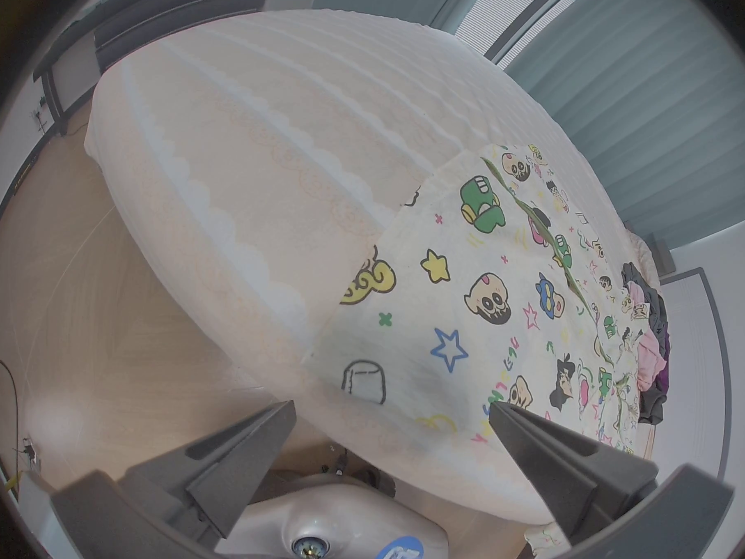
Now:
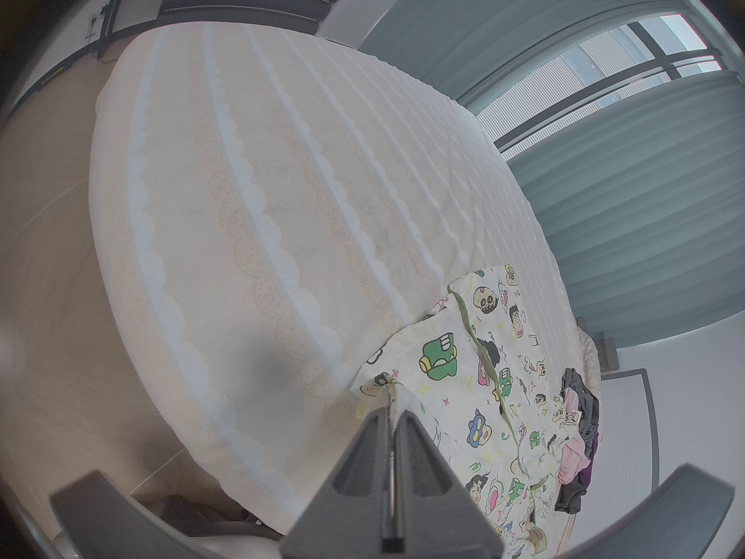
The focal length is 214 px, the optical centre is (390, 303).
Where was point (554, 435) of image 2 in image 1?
[627, 328]
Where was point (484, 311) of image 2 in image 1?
[518, 178]
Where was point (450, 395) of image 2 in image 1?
[507, 252]
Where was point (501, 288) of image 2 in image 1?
[530, 161]
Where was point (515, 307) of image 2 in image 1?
[552, 183]
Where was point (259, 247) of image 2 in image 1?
[271, 128]
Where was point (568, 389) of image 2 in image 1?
[630, 283]
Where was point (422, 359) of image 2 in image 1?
[464, 207]
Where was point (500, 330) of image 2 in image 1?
[542, 199]
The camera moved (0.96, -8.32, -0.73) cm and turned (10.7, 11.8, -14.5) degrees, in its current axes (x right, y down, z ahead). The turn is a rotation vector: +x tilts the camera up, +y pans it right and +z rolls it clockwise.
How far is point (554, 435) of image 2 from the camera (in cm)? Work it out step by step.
Same point in image 1: (627, 328)
Lens distortion: too large to triangulate
Depth ≈ 38.2 cm
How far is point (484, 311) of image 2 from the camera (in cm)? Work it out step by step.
Same point in image 1: (518, 178)
Lens distortion: too large to triangulate
Depth ≈ 28.0 cm
